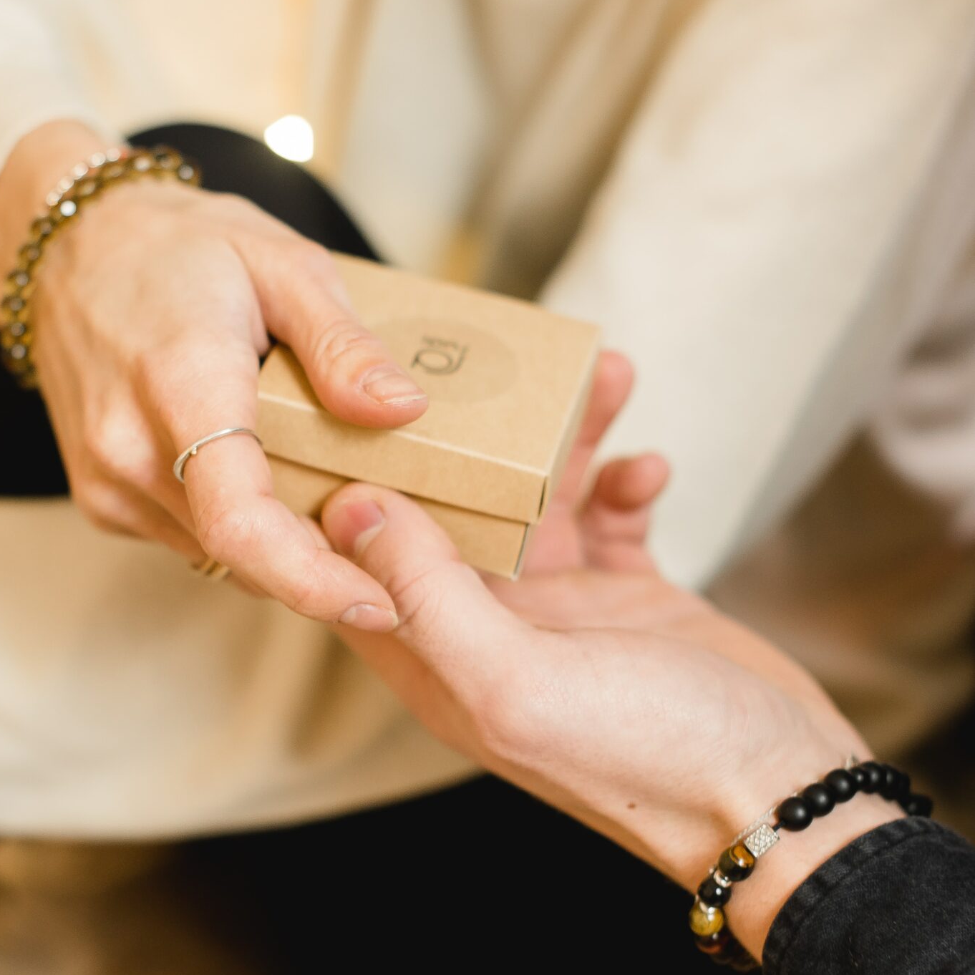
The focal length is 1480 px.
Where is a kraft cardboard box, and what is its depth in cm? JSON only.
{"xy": [467, 415], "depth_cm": 33.0}
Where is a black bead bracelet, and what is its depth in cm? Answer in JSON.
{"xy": [770, 835], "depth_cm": 33.3}
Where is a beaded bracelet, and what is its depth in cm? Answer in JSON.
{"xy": [60, 217], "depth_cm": 38.7}
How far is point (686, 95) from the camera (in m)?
0.404
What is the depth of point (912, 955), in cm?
30.4
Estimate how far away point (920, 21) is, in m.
0.386
